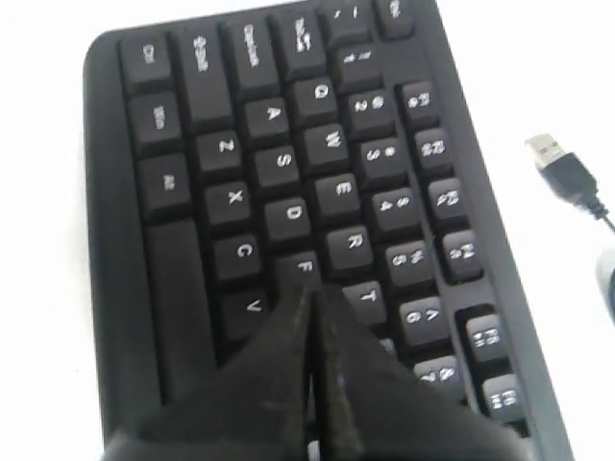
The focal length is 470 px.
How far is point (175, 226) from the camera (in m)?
0.16
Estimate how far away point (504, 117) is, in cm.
20.5
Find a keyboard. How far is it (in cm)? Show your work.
Pixel: (276, 146)
Edges: (90, 250), (502, 227)
Size in pixels = √((502 − 90)² + (250 − 227)²) = 413 px
Real size ≈ 14.4 cm
Depth = focal length × real size / size in pixels = 470 × 14.4 / 413 = 16.4 cm
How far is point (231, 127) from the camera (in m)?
0.17
